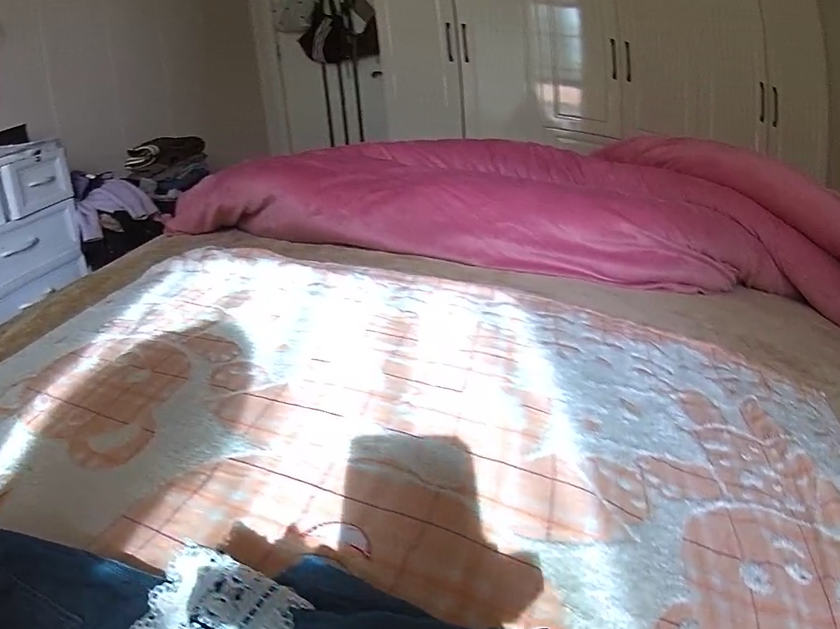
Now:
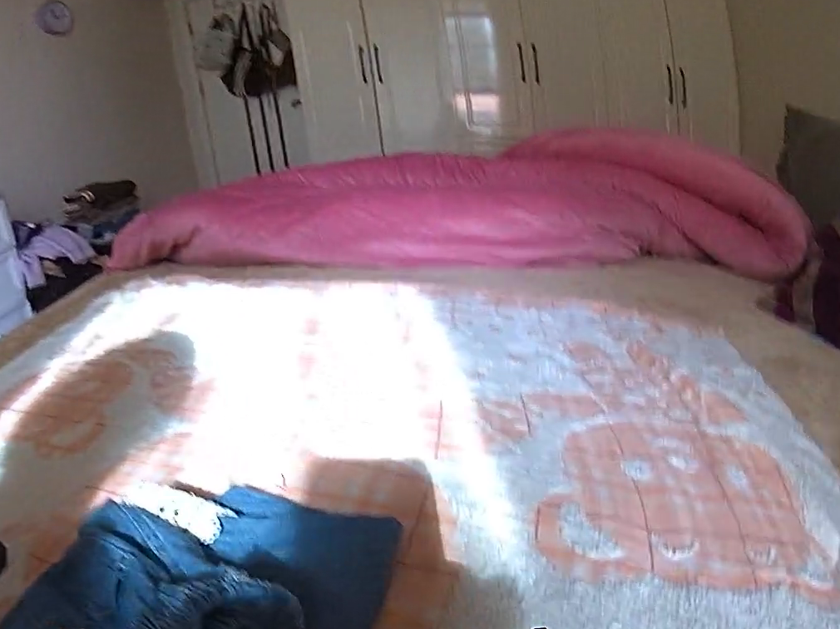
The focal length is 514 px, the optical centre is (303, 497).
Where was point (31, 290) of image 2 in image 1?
[86, 243]
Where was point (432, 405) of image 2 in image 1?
[543, 461]
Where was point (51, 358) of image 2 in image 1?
[98, 332]
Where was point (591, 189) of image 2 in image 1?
[695, 208]
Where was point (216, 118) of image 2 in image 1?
[292, 82]
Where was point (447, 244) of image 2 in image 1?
[545, 249]
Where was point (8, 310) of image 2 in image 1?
[61, 263]
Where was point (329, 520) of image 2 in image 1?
[421, 622]
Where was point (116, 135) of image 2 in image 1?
[187, 90]
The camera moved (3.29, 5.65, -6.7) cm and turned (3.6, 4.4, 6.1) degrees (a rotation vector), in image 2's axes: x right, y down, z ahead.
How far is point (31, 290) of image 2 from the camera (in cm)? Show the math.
Same point in image 1: (86, 243)
Lens distortion: too large to triangulate
Depth ≈ 156.4 cm
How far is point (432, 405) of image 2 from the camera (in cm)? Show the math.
Same point in image 1: (543, 461)
Lens distortion: too large to triangulate
Depth ≈ 41.4 cm
